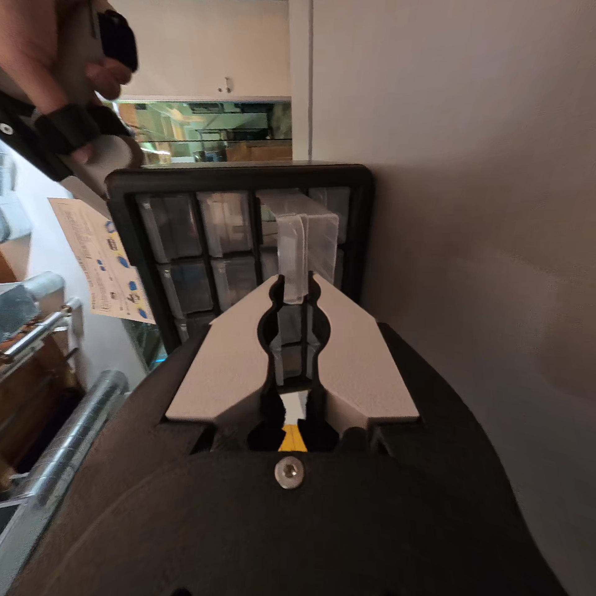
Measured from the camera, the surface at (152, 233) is 20.5 centimeters away.
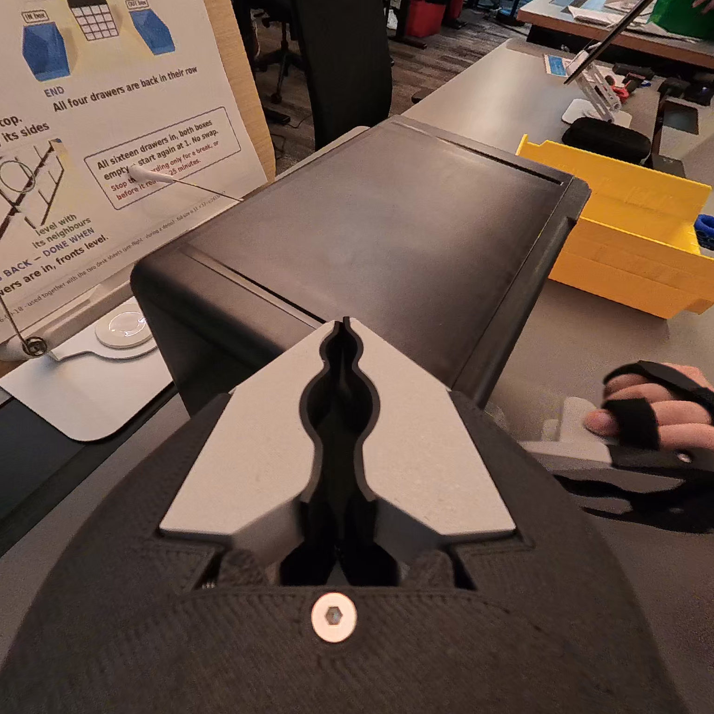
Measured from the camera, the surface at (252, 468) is 7.6 centimeters away.
